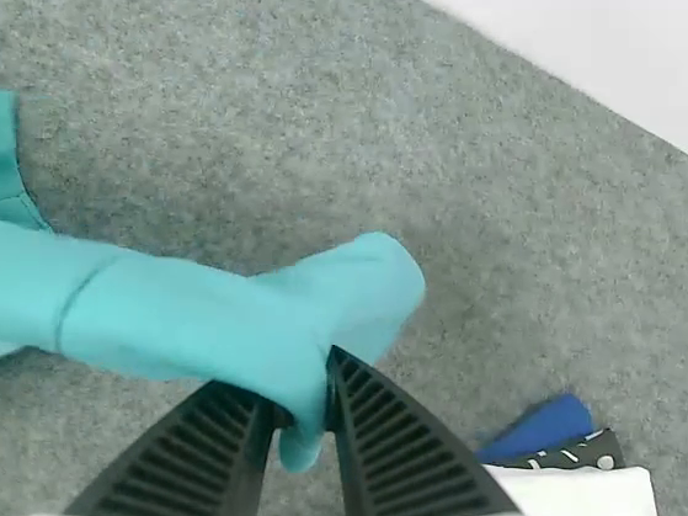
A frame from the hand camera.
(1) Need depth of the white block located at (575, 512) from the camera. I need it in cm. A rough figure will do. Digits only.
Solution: 31
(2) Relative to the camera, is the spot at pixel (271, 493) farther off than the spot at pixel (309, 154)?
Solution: Nope.
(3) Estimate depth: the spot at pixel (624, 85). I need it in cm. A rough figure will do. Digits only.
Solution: 43
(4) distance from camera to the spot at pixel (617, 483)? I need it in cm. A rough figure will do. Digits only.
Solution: 33
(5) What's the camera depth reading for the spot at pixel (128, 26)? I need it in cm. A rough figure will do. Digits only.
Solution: 34
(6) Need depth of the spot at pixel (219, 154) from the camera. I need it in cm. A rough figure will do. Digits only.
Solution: 35
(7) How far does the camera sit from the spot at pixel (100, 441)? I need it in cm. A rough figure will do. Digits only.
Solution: 29
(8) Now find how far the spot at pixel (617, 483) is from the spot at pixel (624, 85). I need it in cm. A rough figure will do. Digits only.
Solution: 29
